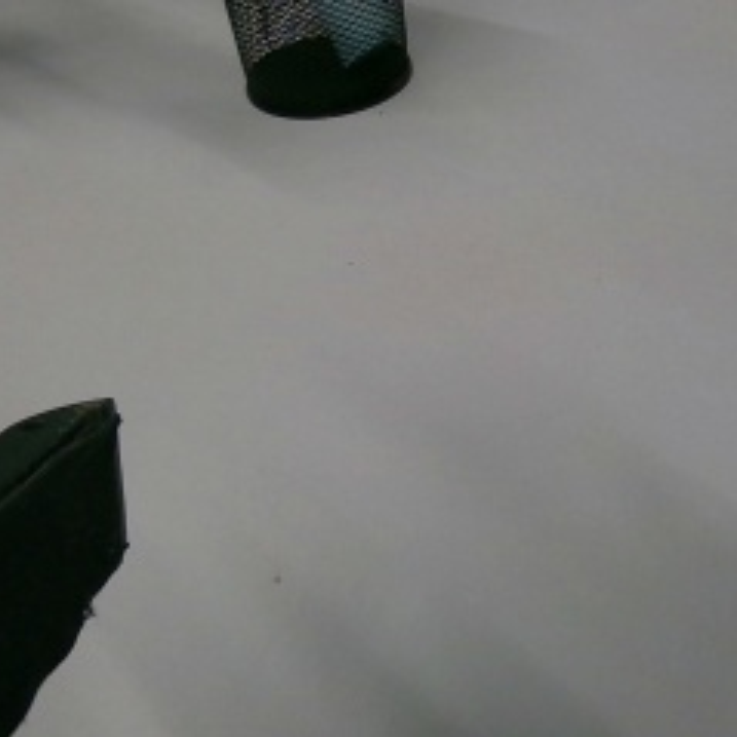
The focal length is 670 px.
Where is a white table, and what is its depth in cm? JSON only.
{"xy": [470, 356], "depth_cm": 19.9}
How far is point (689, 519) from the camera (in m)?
0.155
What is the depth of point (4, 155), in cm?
32.4
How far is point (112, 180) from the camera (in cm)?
29.4
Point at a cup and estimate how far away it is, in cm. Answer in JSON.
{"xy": [325, 53], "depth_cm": 29.4}
